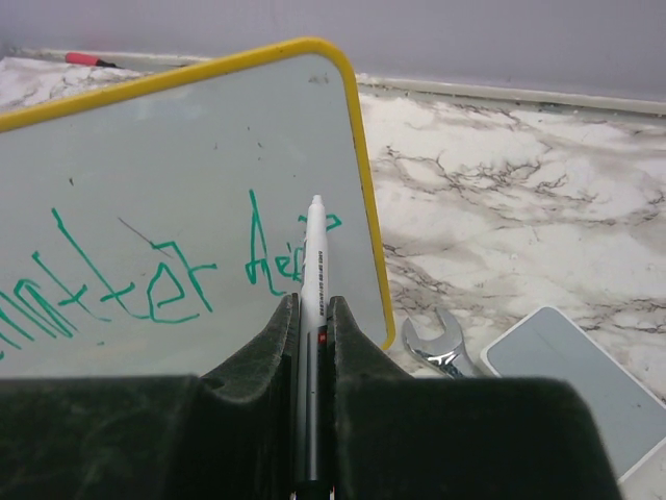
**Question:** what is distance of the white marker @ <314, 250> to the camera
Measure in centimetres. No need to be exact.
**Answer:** About 16 cm from the camera.

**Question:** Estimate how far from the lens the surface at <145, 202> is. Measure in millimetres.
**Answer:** Depth: 194 mm.

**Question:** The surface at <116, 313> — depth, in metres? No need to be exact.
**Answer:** 0.23 m from the camera.

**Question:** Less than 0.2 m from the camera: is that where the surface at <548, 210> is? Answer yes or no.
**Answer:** No.

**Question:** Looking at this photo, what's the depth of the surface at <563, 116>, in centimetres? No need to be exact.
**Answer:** 41 cm from the camera.

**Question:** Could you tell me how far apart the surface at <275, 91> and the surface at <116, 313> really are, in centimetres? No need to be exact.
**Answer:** It comes to 15 cm.

